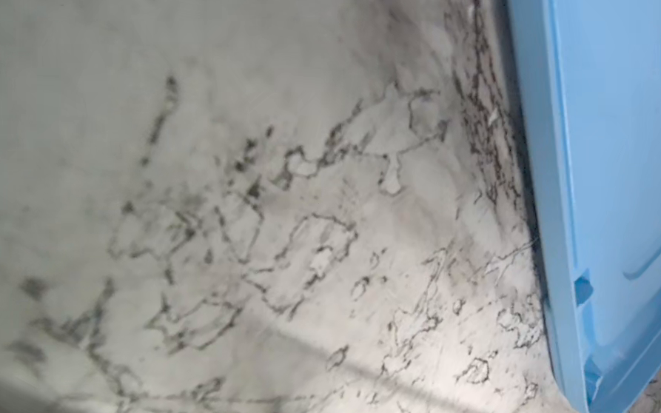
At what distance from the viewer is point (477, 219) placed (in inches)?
5.35

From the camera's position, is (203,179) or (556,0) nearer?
(203,179)

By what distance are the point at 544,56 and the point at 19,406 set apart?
121 mm

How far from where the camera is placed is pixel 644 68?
0.155 meters

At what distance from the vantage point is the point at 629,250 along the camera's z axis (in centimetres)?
17.8

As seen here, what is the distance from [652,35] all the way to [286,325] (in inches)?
5.69

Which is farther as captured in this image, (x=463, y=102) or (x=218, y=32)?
(x=463, y=102)

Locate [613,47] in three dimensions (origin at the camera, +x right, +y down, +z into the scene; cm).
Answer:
(8.6, -4.5, 14.3)

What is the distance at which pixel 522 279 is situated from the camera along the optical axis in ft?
0.504

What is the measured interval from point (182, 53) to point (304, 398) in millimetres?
72

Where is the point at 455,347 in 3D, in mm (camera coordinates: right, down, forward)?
(39, 40, 143)

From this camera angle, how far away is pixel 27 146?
0.273ft

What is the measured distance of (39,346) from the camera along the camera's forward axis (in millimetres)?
88

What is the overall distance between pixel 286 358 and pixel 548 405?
0.425 ft

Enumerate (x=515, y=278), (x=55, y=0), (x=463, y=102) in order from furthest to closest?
(x=515, y=278) → (x=463, y=102) → (x=55, y=0)

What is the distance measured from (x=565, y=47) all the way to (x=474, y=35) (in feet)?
0.099

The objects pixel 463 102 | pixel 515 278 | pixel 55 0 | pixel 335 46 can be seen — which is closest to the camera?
pixel 55 0

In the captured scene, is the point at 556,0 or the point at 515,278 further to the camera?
the point at 515,278

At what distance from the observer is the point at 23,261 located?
85mm

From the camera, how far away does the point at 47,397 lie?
9.0 centimetres

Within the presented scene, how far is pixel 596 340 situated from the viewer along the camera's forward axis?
0.181 m

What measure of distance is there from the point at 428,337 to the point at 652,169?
11.4 cm

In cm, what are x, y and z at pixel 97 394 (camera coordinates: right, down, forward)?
(-3.9, 3.2, 9.4)
